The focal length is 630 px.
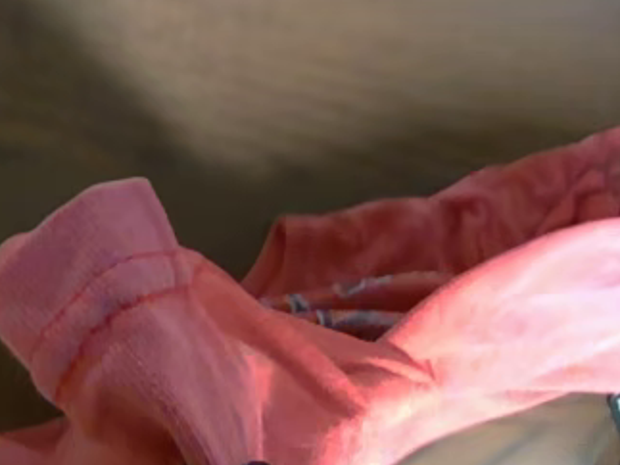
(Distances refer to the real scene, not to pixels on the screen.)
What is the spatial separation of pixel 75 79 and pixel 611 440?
1.611 ft

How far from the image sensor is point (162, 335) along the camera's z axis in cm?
10.1

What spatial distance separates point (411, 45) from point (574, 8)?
0.184 m

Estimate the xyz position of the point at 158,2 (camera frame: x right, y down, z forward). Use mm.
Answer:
(-88, -132, 358)

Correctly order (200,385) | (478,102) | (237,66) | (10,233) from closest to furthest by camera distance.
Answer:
1. (200,385)
2. (10,233)
3. (237,66)
4. (478,102)

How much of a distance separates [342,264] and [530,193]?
17.4 cm

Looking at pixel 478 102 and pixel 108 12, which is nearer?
pixel 108 12

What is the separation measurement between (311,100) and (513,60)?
19.0 centimetres

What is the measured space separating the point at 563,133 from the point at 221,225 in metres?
0.312

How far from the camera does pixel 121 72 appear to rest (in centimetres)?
34.2

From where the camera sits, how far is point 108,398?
0.097 m

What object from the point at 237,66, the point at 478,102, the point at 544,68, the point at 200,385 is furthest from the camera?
the point at 544,68

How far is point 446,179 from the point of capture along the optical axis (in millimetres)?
462

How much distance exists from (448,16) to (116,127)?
267 millimetres

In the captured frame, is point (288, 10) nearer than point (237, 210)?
No

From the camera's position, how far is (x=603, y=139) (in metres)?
0.542

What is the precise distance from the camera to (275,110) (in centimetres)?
39.2

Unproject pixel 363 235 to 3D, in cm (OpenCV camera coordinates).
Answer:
(3.2, 0.2, 40.0)

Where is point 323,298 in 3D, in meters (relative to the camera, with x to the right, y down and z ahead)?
(0.006, 0.039, 0.366)

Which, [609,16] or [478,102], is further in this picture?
[609,16]

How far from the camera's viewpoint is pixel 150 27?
35.4 cm

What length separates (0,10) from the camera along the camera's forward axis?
0.311 meters

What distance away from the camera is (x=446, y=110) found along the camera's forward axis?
46.8 centimetres
